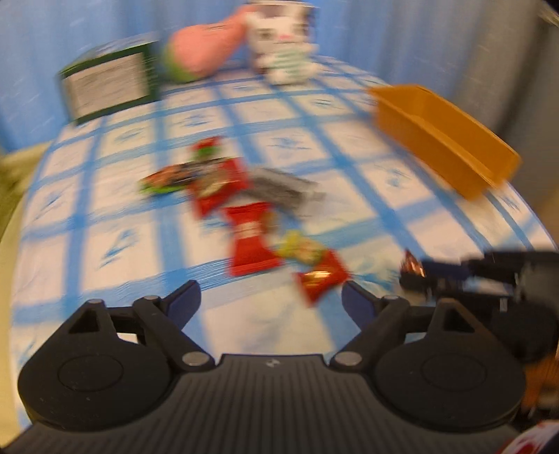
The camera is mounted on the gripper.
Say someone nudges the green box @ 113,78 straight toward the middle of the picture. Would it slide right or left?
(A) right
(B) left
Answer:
A
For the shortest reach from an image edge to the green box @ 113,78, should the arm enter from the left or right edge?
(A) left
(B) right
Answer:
A
